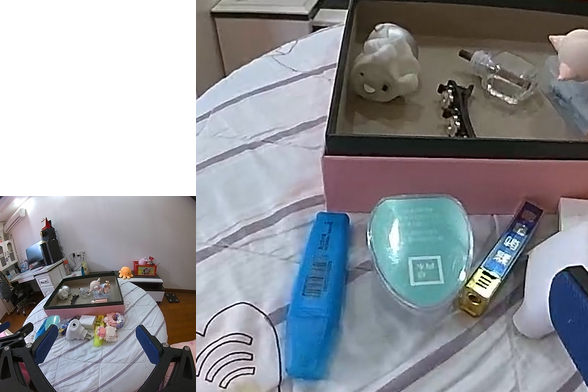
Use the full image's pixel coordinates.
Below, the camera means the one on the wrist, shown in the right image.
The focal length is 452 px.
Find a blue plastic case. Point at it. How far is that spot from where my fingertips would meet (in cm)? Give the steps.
Where the fingertips would meet: at (358, 257), depth ≈ 13.1 cm
Blue plastic case: at (318, 294), depth ≈ 21.6 cm
Ahead = object depth - fingertip depth = 21.6 - 13.1 = 8.5 cm
Right of the fingertips ≈ -2.0 cm
Down from the fingertips ≈ 4.3 cm
Distance = sqrt(ahead^2 + right^2 + down^2) = sqrt(8.5^2 + (-2.0)^2 + 4.3^2) = 9.7 cm
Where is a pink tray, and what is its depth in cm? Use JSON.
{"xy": [523, 174], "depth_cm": 25.1}
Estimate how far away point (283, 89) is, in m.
0.378
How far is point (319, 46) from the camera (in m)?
0.437
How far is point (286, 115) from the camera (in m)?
0.352
